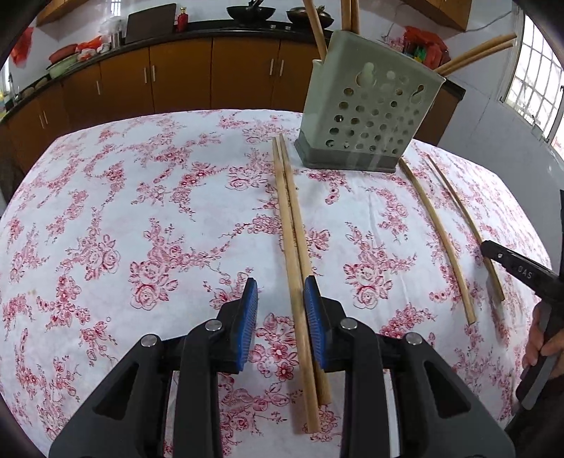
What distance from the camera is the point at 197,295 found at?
0.403 feet

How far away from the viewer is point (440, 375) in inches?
1.78

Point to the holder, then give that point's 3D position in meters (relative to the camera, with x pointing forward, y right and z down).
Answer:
[366, 116], at (0.179, 0.083, -0.109)

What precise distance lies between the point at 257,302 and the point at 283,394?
0.187 ft

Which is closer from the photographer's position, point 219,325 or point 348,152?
point 219,325

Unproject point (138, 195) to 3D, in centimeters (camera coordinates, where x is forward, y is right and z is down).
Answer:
(16.4, -12.9, -3.1)

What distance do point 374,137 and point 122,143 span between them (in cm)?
30.2

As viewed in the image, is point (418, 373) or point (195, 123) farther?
point (195, 123)

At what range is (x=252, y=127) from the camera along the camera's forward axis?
0.252 metres

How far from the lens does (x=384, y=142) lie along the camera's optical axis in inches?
8.22

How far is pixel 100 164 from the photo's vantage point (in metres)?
0.182

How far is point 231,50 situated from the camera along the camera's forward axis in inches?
34.72

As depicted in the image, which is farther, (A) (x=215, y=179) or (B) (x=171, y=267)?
(A) (x=215, y=179)

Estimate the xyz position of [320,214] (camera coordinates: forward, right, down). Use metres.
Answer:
(0.180, 0.033, -0.013)

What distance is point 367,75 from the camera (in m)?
0.139

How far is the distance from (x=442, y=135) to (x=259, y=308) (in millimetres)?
2183

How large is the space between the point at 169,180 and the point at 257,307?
14.0cm

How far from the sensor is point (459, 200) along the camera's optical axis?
0.242 metres
